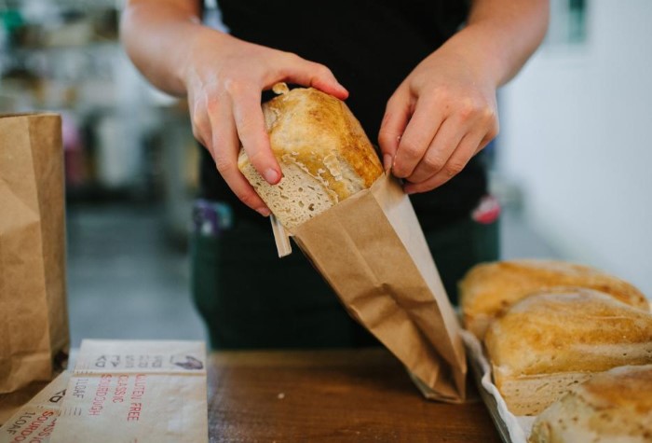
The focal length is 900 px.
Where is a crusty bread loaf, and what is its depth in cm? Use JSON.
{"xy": [526, 281], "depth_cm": 102.3}
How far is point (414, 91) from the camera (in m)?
0.869
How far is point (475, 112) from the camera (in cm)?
84.5
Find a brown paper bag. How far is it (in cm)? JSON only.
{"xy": [390, 283], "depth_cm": 86.9}
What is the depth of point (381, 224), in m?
0.828
